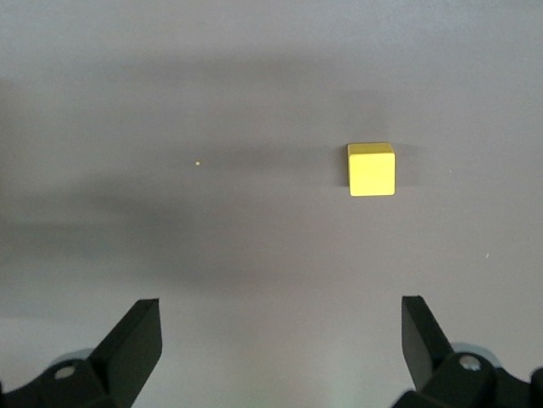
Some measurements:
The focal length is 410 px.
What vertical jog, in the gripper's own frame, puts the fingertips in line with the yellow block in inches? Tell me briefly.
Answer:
About 0.3 in up.
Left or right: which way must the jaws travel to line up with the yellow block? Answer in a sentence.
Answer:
I'd say right.
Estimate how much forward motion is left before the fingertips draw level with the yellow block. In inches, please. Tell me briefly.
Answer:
Around 11.6 in to go.
